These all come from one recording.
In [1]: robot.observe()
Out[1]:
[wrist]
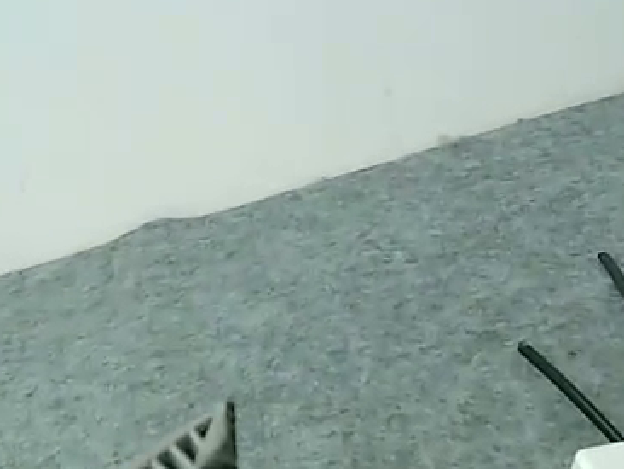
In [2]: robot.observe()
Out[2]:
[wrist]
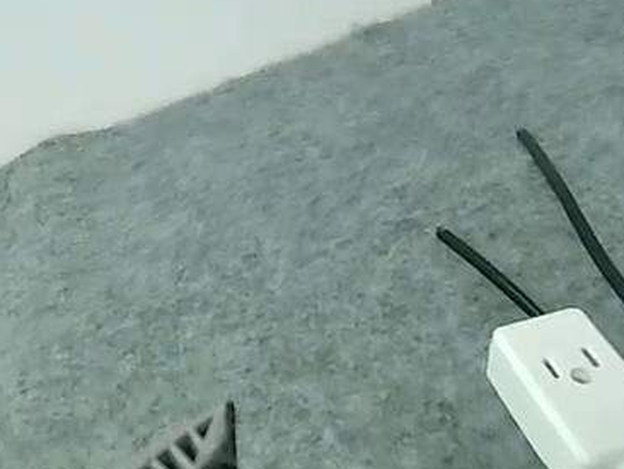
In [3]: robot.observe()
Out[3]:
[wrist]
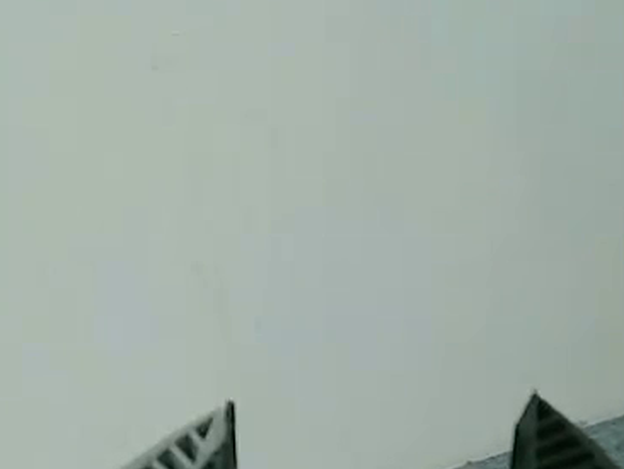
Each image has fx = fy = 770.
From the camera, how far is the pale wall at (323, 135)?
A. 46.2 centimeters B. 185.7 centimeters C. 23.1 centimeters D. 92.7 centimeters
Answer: A
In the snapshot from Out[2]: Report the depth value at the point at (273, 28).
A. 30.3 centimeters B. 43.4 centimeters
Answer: B
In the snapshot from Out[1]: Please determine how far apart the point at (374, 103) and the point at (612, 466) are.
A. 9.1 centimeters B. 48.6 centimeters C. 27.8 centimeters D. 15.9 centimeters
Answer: C
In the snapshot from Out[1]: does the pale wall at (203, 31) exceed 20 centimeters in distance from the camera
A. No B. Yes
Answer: B
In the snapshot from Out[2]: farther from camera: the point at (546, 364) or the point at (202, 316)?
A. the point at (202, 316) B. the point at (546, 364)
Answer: A
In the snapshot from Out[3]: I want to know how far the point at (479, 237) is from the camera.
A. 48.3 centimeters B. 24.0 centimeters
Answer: A
